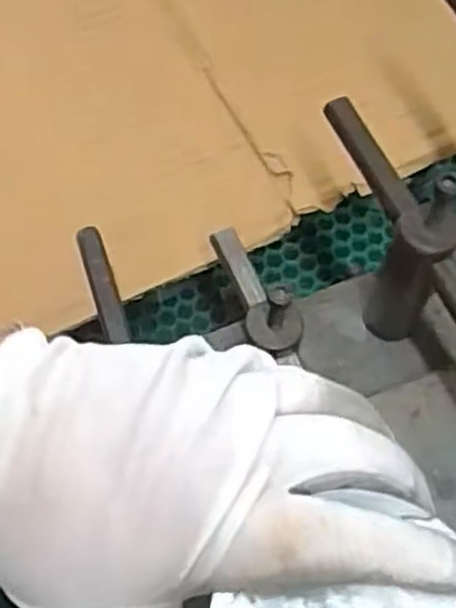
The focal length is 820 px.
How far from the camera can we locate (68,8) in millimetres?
489

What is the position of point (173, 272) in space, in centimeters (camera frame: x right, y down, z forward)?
(-2.8, -1.6, 41.1)

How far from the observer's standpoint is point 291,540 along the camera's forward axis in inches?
8.80

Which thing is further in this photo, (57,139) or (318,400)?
(57,139)

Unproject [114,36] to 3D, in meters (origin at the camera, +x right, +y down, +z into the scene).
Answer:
(-0.069, -0.161, 0.480)

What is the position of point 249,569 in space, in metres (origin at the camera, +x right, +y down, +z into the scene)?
(0.005, 0.071, 0.226)

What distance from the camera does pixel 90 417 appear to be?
0.799 ft

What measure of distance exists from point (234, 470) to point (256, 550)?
2.2 centimetres

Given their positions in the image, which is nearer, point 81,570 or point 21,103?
point 81,570

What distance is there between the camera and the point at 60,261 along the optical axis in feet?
1.369

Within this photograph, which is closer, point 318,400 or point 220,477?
point 220,477

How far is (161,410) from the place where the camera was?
244 millimetres

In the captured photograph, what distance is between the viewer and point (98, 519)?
229 millimetres

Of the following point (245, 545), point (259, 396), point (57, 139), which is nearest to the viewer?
point (245, 545)

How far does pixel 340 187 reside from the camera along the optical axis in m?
0.436

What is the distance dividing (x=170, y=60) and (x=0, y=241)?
5.87 inches

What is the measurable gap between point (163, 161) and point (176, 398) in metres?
0.221

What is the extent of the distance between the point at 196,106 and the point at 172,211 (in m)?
0.071

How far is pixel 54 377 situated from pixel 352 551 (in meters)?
0.101

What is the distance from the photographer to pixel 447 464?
347 millimetres

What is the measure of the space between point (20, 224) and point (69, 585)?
9.19 inches

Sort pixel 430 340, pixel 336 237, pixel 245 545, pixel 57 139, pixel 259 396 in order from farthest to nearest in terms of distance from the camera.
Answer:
pixel 336 237, pixel 57 139, pixel 430 340, pixel 259 396, pixel 245 545

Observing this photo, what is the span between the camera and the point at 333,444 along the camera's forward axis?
0.248 metres
